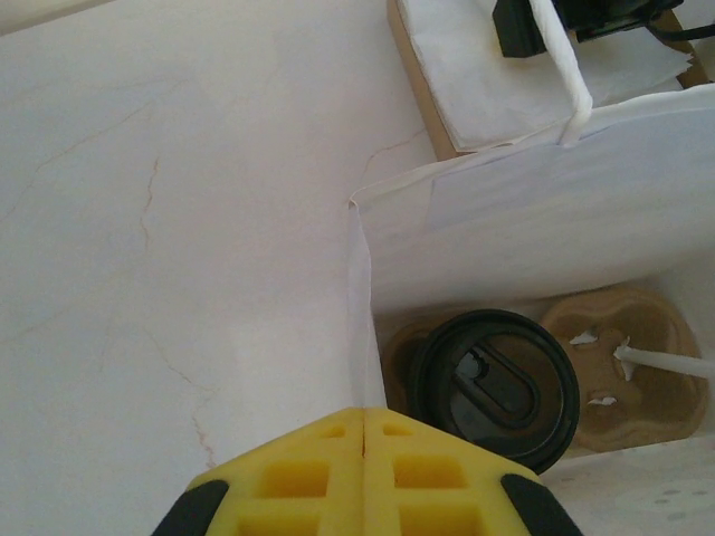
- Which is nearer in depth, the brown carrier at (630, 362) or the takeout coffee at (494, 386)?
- The takeout coffee.
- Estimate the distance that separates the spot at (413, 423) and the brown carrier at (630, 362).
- 28 centimetres.
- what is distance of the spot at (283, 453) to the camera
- 7 centimetres.
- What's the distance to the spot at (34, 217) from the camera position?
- 42 centimetres.
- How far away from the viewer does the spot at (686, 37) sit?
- 35 centimetres.
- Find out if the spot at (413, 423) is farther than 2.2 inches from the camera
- Yes.
